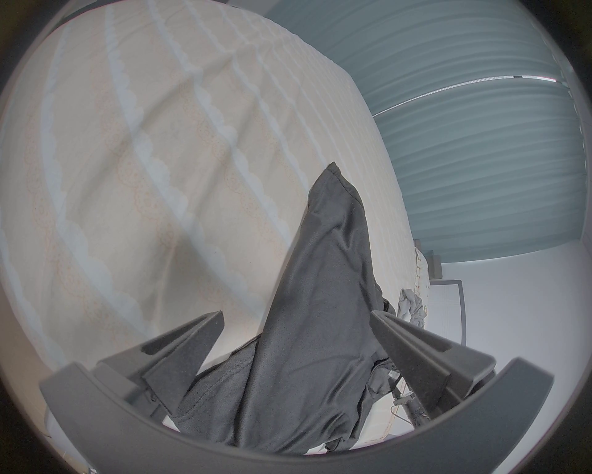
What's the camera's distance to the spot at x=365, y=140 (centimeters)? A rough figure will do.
~51 cm
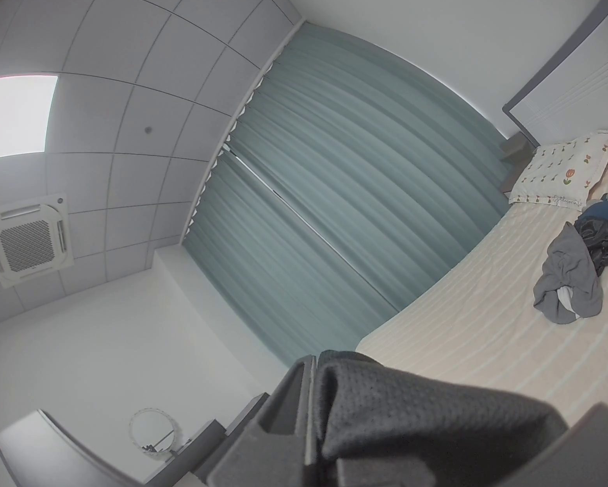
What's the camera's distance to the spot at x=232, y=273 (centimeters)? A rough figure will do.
~250 cm
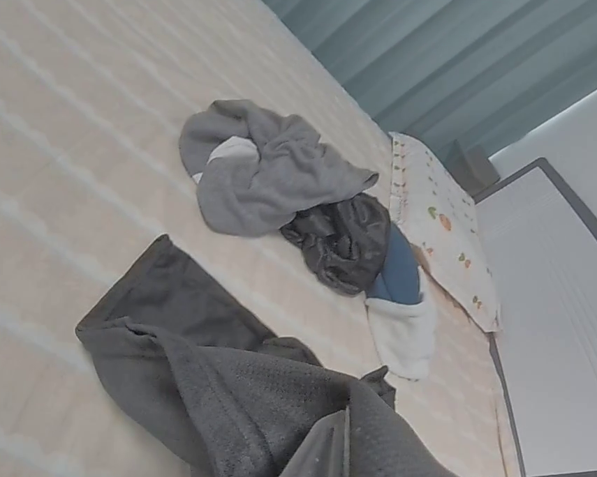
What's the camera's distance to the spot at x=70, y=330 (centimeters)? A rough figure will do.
~26 cm
